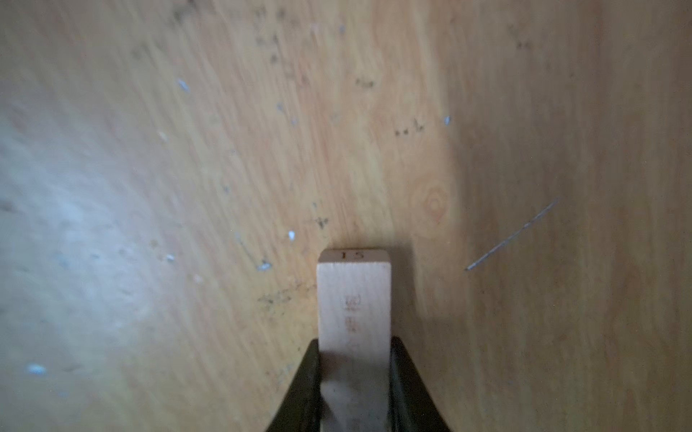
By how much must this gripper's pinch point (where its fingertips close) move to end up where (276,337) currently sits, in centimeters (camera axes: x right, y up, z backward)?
(-2.9, 0.4, -0.2)

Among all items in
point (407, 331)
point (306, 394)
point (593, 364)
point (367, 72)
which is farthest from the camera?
point (593, 364)

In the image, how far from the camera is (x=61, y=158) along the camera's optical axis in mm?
72

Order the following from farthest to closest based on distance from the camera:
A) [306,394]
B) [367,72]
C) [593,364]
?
1. [593,364]
2. [367,72]
3. [306,394]

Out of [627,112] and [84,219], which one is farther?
[627,112]

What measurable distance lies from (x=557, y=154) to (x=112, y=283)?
18.4 centimetres

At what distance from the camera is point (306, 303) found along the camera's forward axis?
0.097 meters

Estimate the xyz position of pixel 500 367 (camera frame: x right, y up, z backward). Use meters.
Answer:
(0.080, -0.075, -0.127)

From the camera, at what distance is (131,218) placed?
0.079 metres

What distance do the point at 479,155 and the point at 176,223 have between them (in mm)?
118

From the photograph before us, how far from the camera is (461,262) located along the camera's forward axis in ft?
0.359

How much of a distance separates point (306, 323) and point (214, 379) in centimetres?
4.0

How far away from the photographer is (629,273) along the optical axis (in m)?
0.137

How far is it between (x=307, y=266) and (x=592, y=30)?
153mm

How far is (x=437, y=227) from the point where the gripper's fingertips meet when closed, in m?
0.059

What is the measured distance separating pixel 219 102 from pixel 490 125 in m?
0.103

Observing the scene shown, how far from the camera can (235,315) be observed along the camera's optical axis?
0.302 ft

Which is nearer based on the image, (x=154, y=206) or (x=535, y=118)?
(x=154, y=206)

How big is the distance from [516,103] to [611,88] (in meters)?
0.053

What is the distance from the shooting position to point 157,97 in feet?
0.245

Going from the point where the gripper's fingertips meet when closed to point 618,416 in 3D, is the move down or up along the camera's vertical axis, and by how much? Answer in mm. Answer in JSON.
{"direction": "down", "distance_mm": 73}

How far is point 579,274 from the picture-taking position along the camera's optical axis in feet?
0.418

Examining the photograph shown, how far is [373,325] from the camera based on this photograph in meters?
0.077

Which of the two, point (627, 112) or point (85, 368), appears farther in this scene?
point (627, 112)

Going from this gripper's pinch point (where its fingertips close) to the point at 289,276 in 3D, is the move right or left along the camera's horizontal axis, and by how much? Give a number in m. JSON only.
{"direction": "left", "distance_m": 0.023}

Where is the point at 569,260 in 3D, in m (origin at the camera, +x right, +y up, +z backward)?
(0.113, -0.022, -0.124)

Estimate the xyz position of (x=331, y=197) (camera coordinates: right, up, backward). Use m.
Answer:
(-0.006, 0.006, -0.091)
